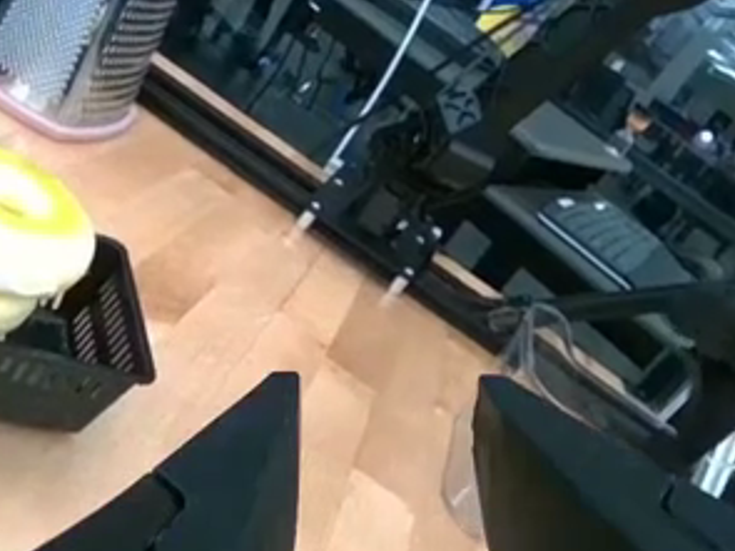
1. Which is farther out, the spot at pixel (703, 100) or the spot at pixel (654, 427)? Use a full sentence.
Of the spot at pixel (703, 100) and the spot at pixel (654, 427), the one with the larger depth is the spot at pixel (703, 100).
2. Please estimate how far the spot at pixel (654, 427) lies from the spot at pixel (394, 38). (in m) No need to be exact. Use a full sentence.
The straight-line distance between the spot at pixel (654, 427) and the spot at pixel (394, 38) is 0.64 meters.
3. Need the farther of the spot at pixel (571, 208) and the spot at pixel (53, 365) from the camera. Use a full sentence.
Given the spot at pixel (571, 208) and the spot at pixel (53, 365), the farther one from the lens is the spot at pixel (571, 208).
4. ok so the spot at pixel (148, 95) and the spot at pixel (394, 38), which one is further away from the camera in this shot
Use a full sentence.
Between the spot at pixel (148, 95) and the spot at pixel (394, 38), the greater distance from the camera belongs to the spot at pixel (394, 38).
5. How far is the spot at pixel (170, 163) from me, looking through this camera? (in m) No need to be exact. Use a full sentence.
Seen from the camera, the spot at pixel (170, 163) lies at a depth of 0.71 meters.
